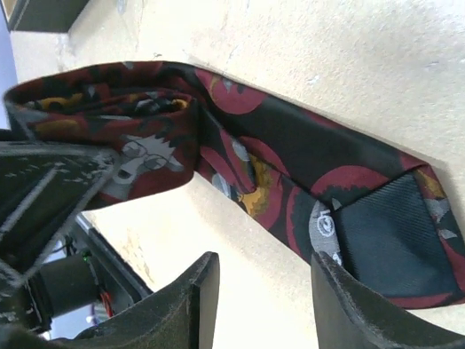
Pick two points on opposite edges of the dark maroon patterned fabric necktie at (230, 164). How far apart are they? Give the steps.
True size ~ 21.5 cm
Edges: (6, 93), (462, 238)
Size in pixels = sqrt((462 - 6)**2 + (238 - 93)**2) = 478 px
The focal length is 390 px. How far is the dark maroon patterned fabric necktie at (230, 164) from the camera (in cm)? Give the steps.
Distance from the camera = focal length * true size / size in pixels = 390 * 21.5 / 478 = 17.5 cm
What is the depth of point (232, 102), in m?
0.213
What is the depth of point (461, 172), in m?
0.142
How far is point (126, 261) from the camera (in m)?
0.413
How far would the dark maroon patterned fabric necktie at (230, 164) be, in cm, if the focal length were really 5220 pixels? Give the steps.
Distance from the camera = focal length * true size / size in pixels = 5220 * 21.5 / 478 = 234.8 cm
